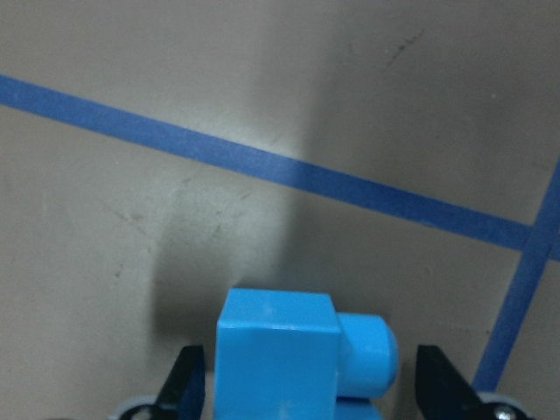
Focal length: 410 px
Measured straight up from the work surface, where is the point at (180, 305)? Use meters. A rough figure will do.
0.00 metres

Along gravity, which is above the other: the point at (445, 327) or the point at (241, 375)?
the point at (241, 375)

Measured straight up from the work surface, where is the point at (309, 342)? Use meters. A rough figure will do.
0.03 metres

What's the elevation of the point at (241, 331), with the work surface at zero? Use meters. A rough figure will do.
0.03 metres

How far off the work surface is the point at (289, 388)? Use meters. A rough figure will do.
0.03 metres

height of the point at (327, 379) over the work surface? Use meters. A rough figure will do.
0.03 metres

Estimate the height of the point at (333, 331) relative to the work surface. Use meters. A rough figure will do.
0.03 metres

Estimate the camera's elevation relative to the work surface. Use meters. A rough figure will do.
0.14 metres

